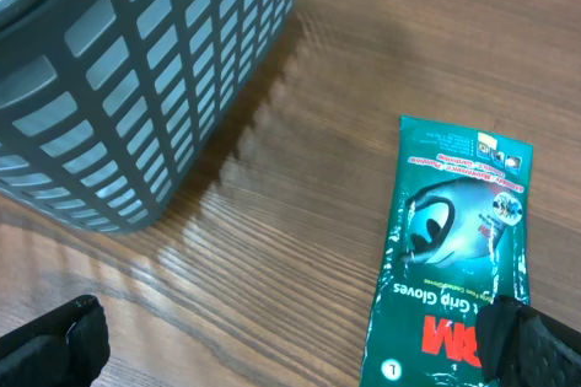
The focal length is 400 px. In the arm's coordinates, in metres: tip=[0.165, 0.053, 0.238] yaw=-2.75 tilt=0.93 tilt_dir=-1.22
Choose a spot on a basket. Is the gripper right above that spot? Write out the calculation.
Basket: pixel (80, 65)
Going straight down, the gripper lands at: (277, 360)
Error right in the image ≈ -0.088 m
Error up in the image ≈ 0.101 m
Image right, in the arm's axes = (cos(yaw), sin(yaw)) = (cos(-2.75), sin(-2.75)) = (-0.924, -0.382)
Image up, in the arm's axes = (-sin(yaw), cos(yaw)) = (0.382, -0.924)
Move = error right × image right + error up × image up = -0.088 × (-0.924, -0.382) + 0.101 × (0.382, -0.924) = (0.120, -0.060) m
Goal = tip + move = (0.165, 0.053) + (0.120, -0.060) = (0.285, -0.007) m
Distance to move = √(0.120² + (-0.060)²) = 0.134 m
Lined up (within 0.02 m)? 0.134 ≥ 0.02, so no
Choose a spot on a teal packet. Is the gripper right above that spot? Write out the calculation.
Teal packet: pixel (453, 258)
Going straight down, the gripper lands at: (277, 360)
Error right in the image ≈ 0.155 m
Error up in the image ≈ 0.083 m
Image right, in the arm's axes = (cos(yaw), sin(yaw)) = (cos(-2.75), sin(-2.75)) = (-0.924, -0.382)
Image up, in the arm's axes = (-sin(yaw), cos(yaw)) = (0.382, -0.924)
Move = error right × image right + error up × image up = 0.155 × (-0.924, -0.382) + 0.083 × (0.382, -0.924) = (-0.112, -0.136) m
Goal = tip + move = (0.165, 0.053) + (-0.112, -0.136) = (0.053, -0.083) m
Distance to move = √((-0.112)² + (-0.136)²) = 0.176 m
Lined up (within 0.02 m)? 0.176 ≥ 0.02, so no
